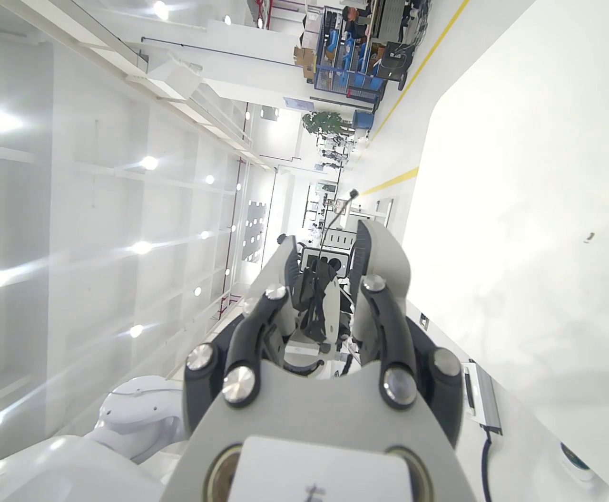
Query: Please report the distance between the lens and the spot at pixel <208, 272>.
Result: The depth of the spot at pixel <208, 272> is 657 centimetres.
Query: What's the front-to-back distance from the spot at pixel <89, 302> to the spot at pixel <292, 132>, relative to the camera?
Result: The additional distance from the camera to the spot at pixel <292, 132>, beyond the spot at pixel <89, 302>, is 347 centimetres.
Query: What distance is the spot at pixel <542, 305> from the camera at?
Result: In this image, the depth of the spot at pixel <542, 305> is roughly 25 centimetres.
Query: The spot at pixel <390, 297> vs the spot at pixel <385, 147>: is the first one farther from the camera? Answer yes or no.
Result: No.
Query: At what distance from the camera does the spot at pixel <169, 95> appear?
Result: Along the camera's viewing axis, the spot at pixel <169, 95> is 463 centimetres out.
